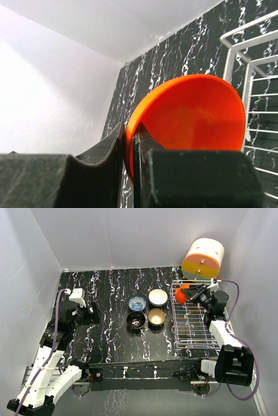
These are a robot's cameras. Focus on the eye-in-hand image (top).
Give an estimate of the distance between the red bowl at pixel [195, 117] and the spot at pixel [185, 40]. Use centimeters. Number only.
43.2
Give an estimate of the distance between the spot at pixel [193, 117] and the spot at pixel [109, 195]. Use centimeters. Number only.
13.5
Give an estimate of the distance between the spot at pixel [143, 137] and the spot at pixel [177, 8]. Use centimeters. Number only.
54.9
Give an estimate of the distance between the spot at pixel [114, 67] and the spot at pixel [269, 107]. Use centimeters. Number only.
84.3
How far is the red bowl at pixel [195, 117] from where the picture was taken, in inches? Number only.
7.2
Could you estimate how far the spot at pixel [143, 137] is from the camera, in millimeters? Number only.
103
